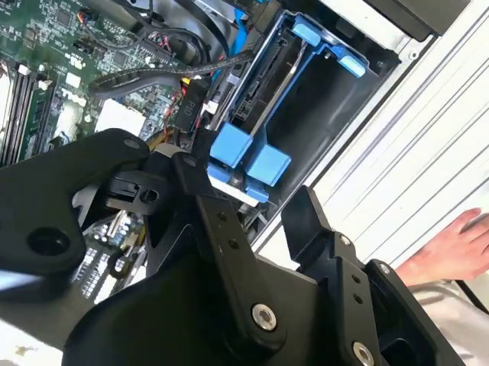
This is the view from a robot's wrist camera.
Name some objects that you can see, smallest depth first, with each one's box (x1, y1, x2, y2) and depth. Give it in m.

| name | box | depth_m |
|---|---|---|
| black cable | [89, 50, 254, 99] | 0.152 |
| blue cable | [212, 9, 248, 82] | 0.218 |
| black cable | [113, 0, 211, 64] | 0.292 |
| black cable | [78, 11, 147, 52] | 0.298 |
| green circuit board | [0, 0, 180, 160] | 0.301 |

